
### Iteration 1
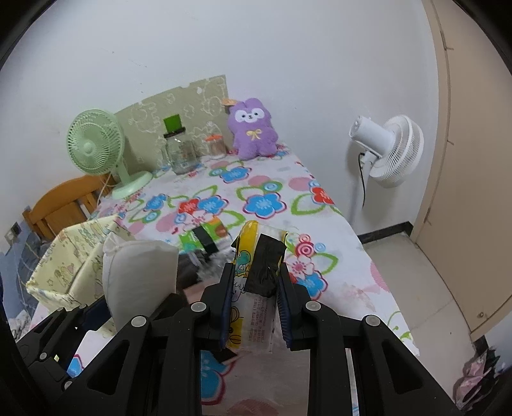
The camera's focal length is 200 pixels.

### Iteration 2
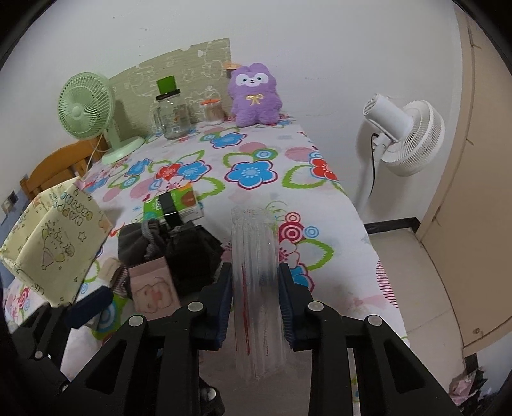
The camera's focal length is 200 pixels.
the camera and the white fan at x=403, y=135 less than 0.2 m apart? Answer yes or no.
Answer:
no
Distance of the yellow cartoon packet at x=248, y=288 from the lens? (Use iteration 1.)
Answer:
0.093 m
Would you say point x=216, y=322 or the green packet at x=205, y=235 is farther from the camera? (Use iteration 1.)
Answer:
the green packet at x=205, y=235
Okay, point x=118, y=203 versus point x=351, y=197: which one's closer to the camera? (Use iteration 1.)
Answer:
point x=118, y=203
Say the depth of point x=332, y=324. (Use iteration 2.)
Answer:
0.064 m
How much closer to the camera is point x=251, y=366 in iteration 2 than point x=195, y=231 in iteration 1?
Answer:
0.205 m
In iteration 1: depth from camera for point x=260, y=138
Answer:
0.543 m
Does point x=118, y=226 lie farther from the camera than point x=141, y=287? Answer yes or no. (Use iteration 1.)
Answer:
yes
